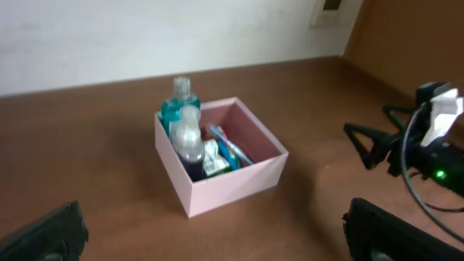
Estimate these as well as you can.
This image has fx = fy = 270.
From the hand's current position, the blue mouthwash bottle at <182, 97> is to the left.
In the gripper's forward direction, the gap from the tips to the blue mouthwash bottle at <182, 97> measures 15.3 in.
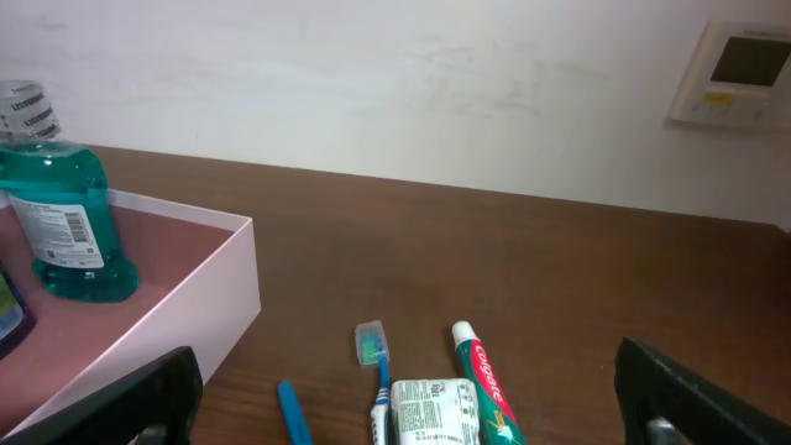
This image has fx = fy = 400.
From the hand's current position, the blue mouthwash bottle at <53, 178> is to the left.
In the gripper's forward direction, the gap from the tips to the red-and-green toothpaste tube at <496, 408> measures 4.6 in.
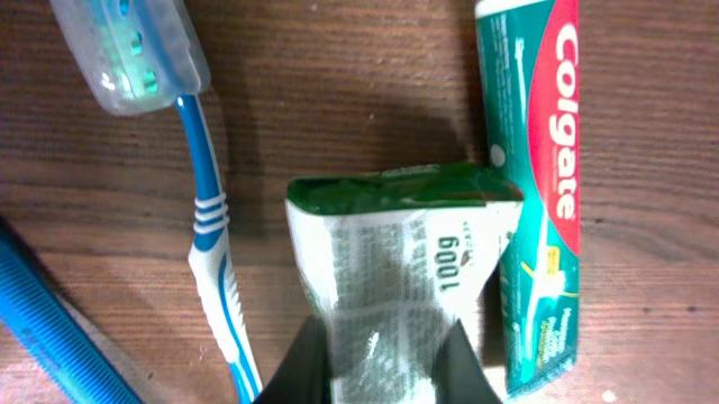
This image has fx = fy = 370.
From the hand's current position, the red-and-green toothpaste tube at <528, 29> is to the right.
In the gripper's forward direction, the gap from the tips to the red-and-green toothpaste tube at <528, 29> measures 0.7 in.
